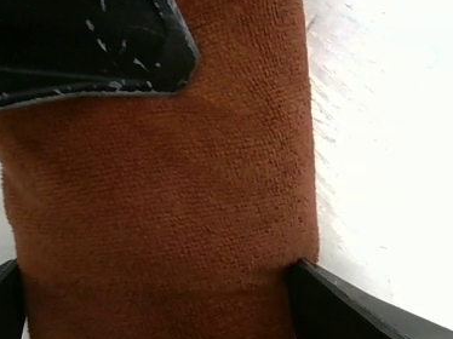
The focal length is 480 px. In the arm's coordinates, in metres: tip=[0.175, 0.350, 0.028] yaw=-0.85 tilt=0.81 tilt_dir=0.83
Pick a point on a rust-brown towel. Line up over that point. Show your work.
Rust-brown towel: pixel (161, 213)
Going straight down, the gripper lands at: (157, 271)
Gap right in the picture ≈ 0.004 m
Gap up in the picture ≈ 0.020 m
Picture right, in the arm's axes = (cos(yaw), sin(yaw)) = (cos(-0.85), sin(-0.85)) = (0.660, -0.751)
Picture up, in the arm's axes = (-sin(yaw), cos(yaw)) = (0.751, 0.660)
Move = gap right × picture right + gap up × picture up = 0.004 × (0.660, -0.751) + 0.020 × (0.751, 0.660) = (0.018, 0.010) m
Target = tip + move = (0.175, 0.350) + (0.018, 0.010) = (0.193, 0.360) m
Length of the move = √(0.018² + 0.010²) = 0.021 m
Lined up to begin with (within 0.02 m)? 0.021 ≥ 0.02, so no
